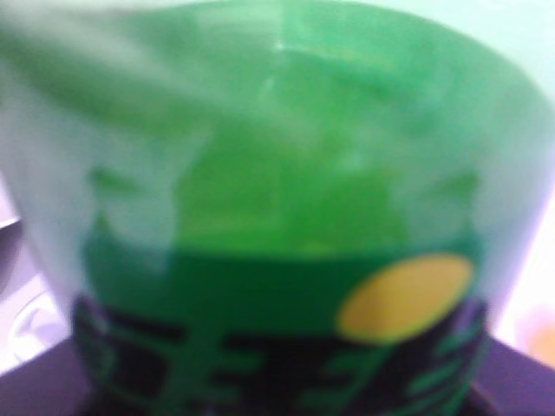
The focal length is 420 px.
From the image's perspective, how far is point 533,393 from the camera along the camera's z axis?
0.188ft

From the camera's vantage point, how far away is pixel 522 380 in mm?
63
